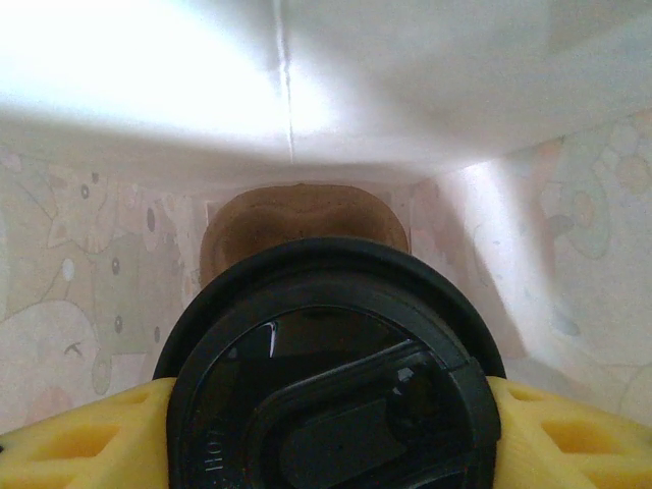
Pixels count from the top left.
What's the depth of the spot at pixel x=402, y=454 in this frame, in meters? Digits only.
0.079
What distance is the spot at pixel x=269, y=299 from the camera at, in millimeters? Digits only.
77
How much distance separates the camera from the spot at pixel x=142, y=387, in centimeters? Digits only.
8.6
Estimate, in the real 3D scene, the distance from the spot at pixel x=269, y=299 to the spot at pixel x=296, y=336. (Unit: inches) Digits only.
0.4
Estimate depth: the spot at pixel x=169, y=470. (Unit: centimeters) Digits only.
8.5
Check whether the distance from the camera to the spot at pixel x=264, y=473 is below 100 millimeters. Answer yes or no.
Yes
